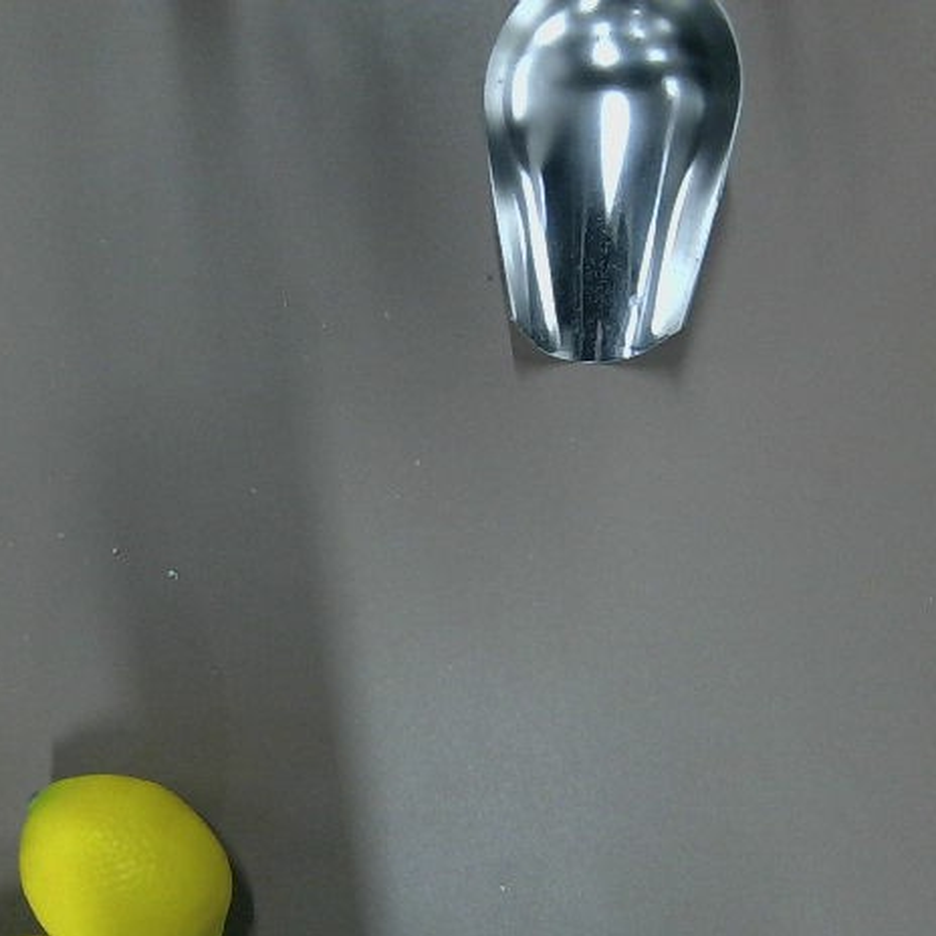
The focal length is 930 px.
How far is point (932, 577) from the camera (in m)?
0.383
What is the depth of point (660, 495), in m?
0.388
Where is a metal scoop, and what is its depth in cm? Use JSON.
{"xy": [612, 95], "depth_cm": 36.1}
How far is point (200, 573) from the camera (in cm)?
39.8
